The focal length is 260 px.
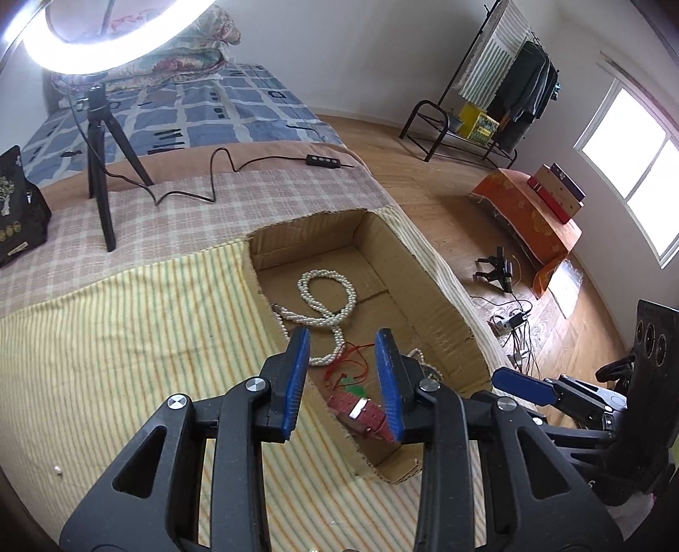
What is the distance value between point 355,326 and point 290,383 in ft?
0.69

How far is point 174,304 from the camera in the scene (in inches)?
9.05

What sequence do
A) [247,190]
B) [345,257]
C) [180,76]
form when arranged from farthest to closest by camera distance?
[180,76] > [247,190] > [345,257]

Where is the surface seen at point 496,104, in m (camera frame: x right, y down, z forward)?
(1.392, -1.509, 1.646)

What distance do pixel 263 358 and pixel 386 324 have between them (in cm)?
14.5

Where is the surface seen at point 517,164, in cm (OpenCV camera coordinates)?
(201.2, -124.5, 225.9)

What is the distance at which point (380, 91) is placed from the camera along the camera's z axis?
154.8 cm

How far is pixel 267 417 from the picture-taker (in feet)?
0.23

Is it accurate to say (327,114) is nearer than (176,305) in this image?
No

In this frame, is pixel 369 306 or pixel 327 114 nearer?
pixel 369 306

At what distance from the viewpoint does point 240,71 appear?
34.14 inches

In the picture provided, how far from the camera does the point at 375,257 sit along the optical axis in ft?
1.10

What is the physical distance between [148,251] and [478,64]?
77.87 inches

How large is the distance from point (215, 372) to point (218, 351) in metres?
0.02

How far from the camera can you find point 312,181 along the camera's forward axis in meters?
0.43

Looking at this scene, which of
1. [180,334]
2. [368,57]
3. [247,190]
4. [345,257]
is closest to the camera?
[180,334]

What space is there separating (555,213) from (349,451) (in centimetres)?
186.0

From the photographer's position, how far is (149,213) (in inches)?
11.03

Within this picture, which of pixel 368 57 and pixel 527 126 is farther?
pixel 527 126

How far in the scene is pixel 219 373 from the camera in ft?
0.69

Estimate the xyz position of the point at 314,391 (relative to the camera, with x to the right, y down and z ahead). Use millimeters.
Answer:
(-18, 84, 177)

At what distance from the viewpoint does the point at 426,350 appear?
11.56 inches

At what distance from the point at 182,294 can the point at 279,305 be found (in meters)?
0.11
